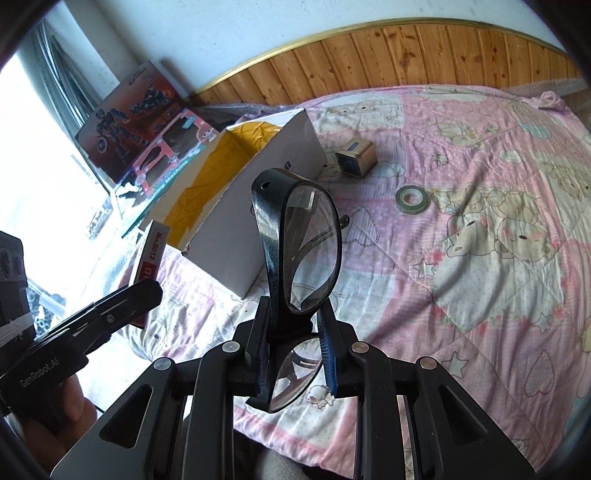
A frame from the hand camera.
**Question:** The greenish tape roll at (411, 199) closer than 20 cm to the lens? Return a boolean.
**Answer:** False

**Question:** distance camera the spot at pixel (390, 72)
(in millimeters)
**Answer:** Close to 467 mm.

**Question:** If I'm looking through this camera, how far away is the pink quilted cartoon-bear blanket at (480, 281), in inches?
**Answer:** About 7.3 in from the camera.

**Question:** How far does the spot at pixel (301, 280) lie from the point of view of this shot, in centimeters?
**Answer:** It's about 9.3 cm away.

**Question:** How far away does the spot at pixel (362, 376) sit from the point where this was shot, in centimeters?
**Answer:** I'd say 6.8 cm.

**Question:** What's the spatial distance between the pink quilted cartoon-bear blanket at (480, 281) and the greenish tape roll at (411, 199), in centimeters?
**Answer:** Looks like 14.8 cm.

